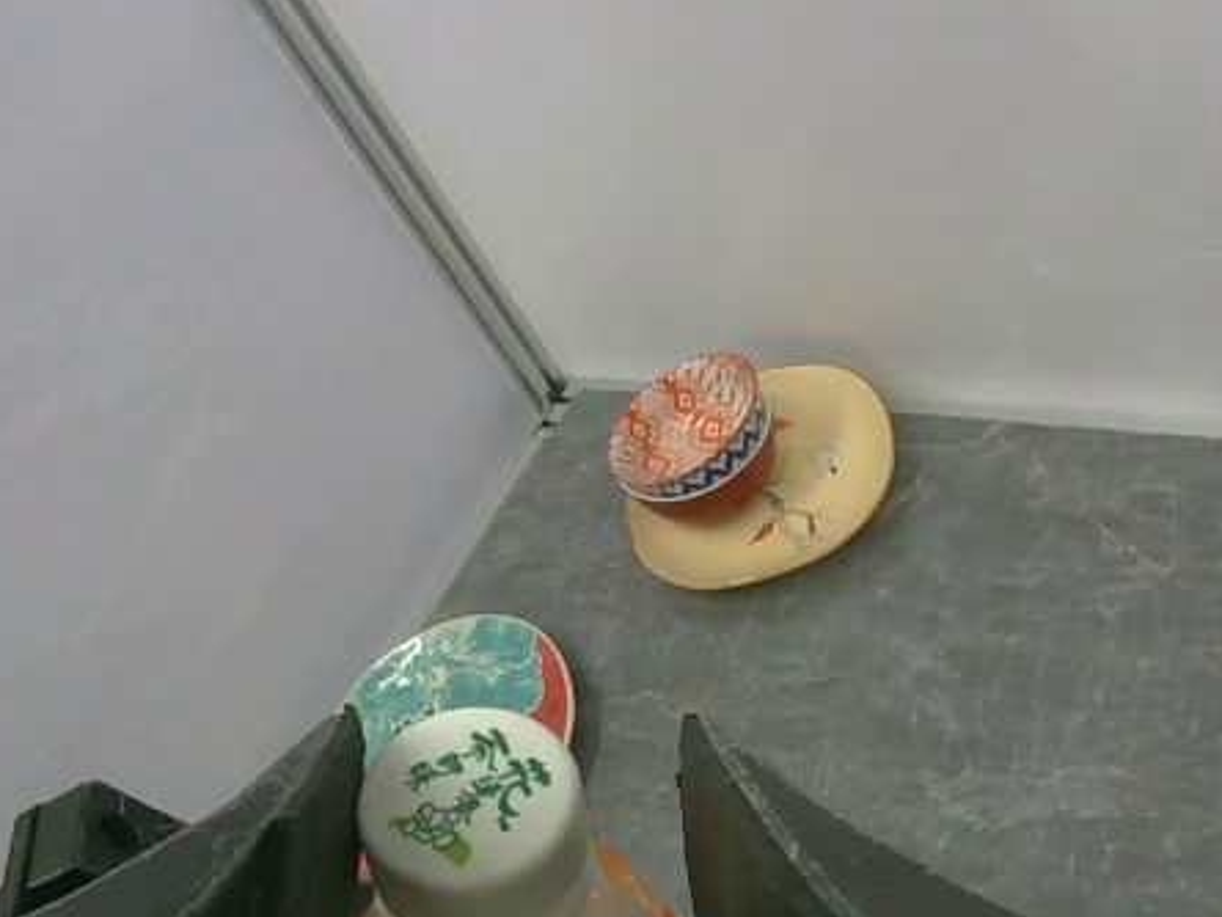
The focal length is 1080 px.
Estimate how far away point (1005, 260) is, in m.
0.64
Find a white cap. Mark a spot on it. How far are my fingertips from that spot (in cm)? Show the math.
Where the fingertips would meet: pixel (523, 742), depth ≈ 14.9 cm
White cap: pixel (472, 802), depth ≈ 13.4 cm
Forward = object depth - fingertip depth = 13.4 - 14.9 = -1.5 cm
Right of the fingertips ≈ -0.6 cm
Down from the fingertips ≈ 0.6 cm
Straight-line distance = √(forward² + right² + down²) = √((-1.5)² + (-0.6)² + 0.6²) = 1.7 cm
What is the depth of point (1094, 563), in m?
0.62
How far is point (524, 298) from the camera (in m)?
0.94
